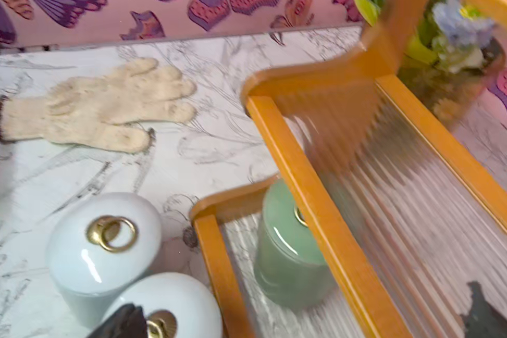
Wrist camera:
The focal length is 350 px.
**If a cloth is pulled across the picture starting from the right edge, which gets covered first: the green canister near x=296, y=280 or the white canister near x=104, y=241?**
the green canister

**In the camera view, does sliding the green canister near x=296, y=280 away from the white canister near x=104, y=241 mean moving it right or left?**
right

